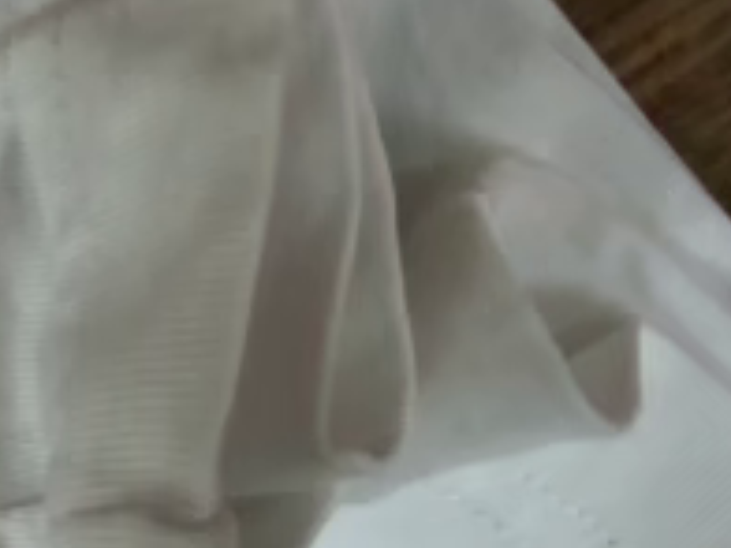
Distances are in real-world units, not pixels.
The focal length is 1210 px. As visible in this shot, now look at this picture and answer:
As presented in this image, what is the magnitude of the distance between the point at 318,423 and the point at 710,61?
0.047 m

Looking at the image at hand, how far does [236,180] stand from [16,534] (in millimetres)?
45

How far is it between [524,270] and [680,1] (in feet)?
0.087

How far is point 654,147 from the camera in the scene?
0.111 metres

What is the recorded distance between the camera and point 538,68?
10.9 cm

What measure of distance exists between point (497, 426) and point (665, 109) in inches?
1.26

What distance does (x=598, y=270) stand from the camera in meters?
0.112

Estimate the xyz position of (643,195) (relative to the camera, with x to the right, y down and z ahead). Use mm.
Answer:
(24, -7, 112)

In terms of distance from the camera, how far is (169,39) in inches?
4.23

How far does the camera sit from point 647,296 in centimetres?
11.4

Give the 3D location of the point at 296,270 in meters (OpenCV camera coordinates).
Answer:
(-0.006, 0.000, 0.109)

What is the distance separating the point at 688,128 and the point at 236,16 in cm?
4.1

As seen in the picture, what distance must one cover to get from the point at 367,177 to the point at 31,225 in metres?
0.033

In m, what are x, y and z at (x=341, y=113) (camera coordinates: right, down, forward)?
(-0.002, -0.014, 0.106)

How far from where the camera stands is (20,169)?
0.112 m

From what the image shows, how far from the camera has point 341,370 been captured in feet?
0.359

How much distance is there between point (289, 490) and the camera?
107mm

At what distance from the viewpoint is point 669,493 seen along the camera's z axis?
0.386 feet
